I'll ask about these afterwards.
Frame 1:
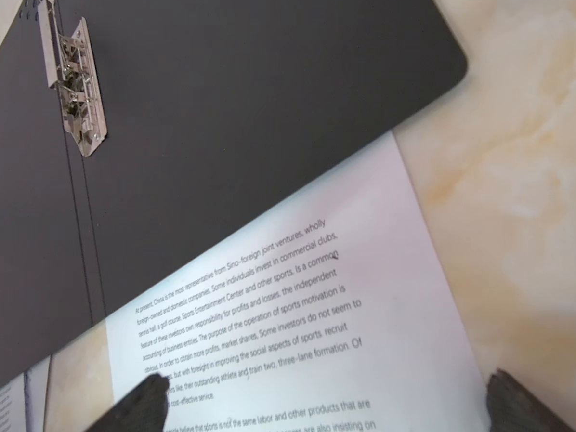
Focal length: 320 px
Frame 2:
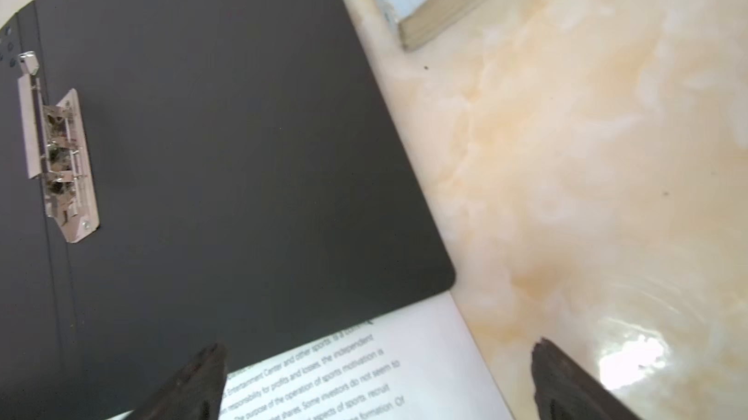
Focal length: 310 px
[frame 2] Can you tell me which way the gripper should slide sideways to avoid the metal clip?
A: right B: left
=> A: right
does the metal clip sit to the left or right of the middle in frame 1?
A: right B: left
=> B: left
